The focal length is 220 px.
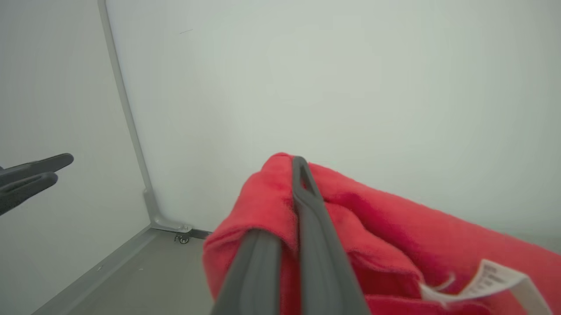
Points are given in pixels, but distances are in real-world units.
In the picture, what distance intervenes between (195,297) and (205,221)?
33.4cm

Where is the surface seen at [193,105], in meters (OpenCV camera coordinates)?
(-0.337, -0.247, 0.810)

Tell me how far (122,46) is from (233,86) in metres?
0.517

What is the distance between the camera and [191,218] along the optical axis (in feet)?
3.347

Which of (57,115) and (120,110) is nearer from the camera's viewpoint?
(57,115)

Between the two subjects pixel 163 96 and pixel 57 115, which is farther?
pixel 163 96

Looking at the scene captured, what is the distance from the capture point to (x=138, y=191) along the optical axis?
3.170 feet

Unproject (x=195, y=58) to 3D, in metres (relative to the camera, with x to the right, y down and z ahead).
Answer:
(-0.305, -0.387, 0.740)

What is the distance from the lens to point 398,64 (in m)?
0.549

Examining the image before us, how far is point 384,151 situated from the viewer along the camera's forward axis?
2.105ft

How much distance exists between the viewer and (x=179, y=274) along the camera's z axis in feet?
2.768

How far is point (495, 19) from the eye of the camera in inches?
17.76

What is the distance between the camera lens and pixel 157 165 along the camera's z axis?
0.978m

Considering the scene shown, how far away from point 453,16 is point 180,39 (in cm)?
78.8

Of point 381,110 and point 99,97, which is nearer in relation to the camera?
point 381,110

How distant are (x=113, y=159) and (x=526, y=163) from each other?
1349mm

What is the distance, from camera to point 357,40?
56.2cm
